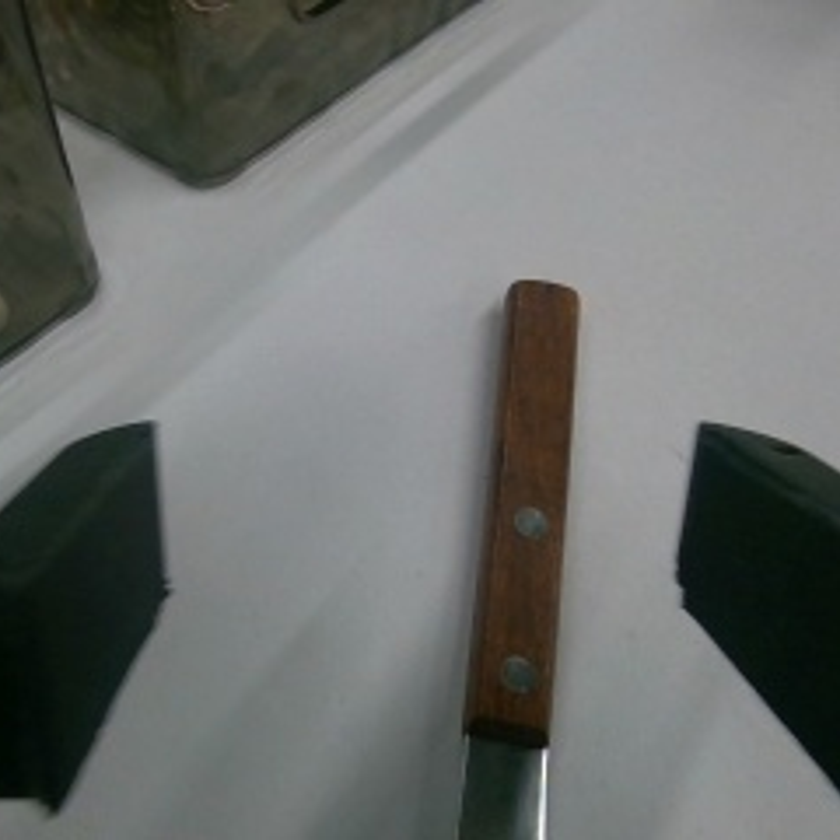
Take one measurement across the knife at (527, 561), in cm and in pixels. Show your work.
Physical span ≈ 1.3 cm
Edges: (483, 558), (556, 563)
Span in the image = √((556 - 483)² + (563 - 558)²) = 73 px
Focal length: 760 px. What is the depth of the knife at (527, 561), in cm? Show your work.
Depth = focal length × physical span / span in the image = 760 × 1.3 / 73 = 13.5 cm
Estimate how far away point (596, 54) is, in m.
0.25
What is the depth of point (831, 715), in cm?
7.1
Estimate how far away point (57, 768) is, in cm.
6.8
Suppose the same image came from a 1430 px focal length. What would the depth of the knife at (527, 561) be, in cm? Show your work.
Depth = focal length × physical span / span in the image = 1430 × 1.3 / 73 = 25.5 cm
